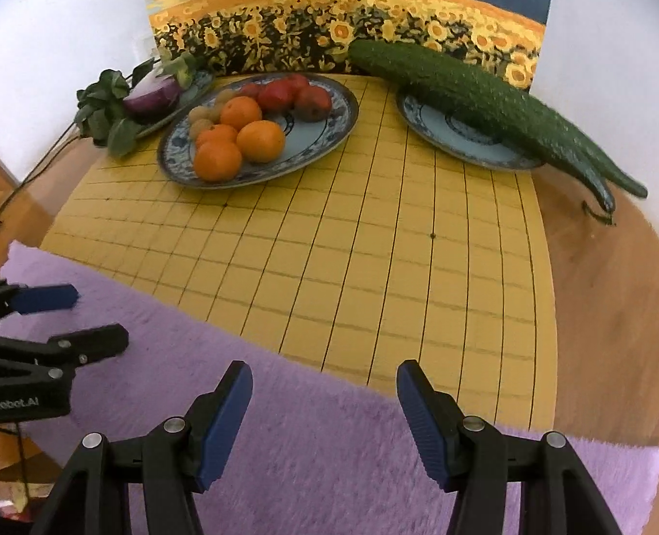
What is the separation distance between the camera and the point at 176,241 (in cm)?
19.0

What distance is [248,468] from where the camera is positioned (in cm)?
11.3

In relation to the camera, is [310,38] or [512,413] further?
[310,38]

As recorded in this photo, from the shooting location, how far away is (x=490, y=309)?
15.2 centimetres

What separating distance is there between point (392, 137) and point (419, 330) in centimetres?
16.0

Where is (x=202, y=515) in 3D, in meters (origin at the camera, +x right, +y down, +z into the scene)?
(-0.063, 0.121, 0.098)

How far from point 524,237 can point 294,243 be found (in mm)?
156

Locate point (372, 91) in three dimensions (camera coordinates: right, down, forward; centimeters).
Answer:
(4.4, -18.2, 26.9)

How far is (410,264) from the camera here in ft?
0.556

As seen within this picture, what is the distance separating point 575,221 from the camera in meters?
0.185

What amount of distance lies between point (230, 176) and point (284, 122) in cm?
8.8

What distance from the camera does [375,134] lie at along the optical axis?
0.754ft

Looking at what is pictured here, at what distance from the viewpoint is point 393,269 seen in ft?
0.552

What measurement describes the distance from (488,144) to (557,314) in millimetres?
152

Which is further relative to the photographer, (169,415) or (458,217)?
(458,217)

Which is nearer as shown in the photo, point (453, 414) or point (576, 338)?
point (453, 414)

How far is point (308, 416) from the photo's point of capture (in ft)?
0.411
